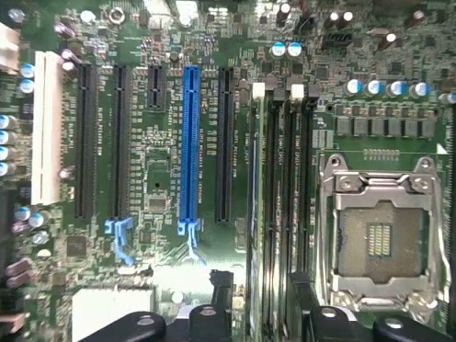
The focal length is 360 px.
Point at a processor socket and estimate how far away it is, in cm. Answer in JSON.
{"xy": [383, 263], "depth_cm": 22.2}
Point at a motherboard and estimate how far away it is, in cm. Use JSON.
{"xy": [246, 135], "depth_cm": 22.2}
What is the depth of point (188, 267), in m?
0.221
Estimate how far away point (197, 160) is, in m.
0.219
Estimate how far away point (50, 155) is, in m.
0.205
